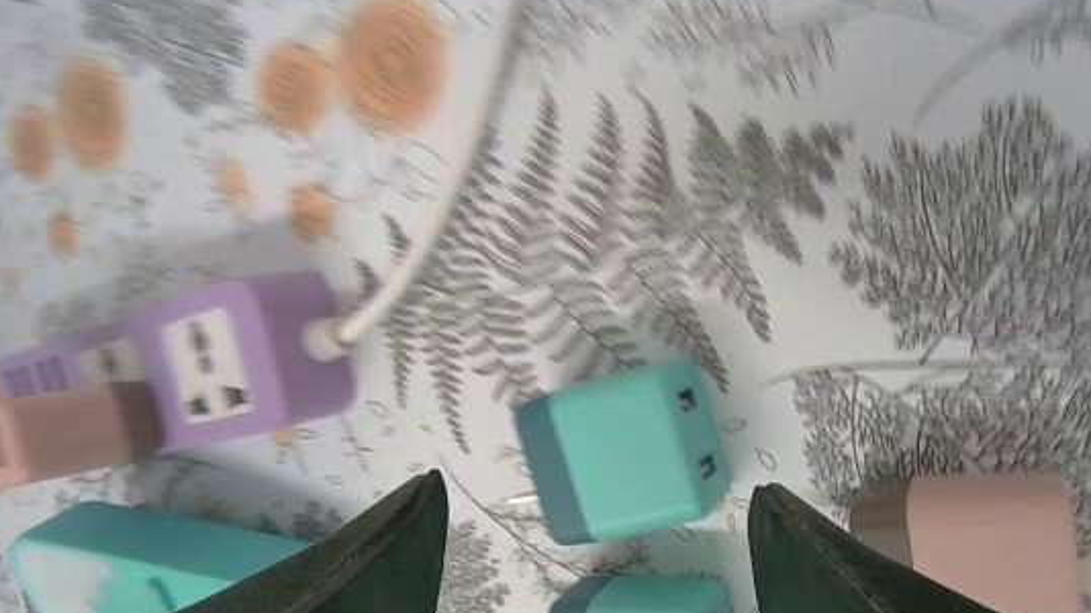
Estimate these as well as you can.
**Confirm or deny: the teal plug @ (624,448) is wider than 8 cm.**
no

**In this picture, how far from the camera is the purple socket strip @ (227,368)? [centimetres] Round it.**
The range from the camera to the purple socket strip @ (227,368) is 25 cm.

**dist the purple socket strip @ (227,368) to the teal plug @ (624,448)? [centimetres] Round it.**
The purple socket strip @ (227,368) and the teal plug @ (624,448) are 14 cm apart.

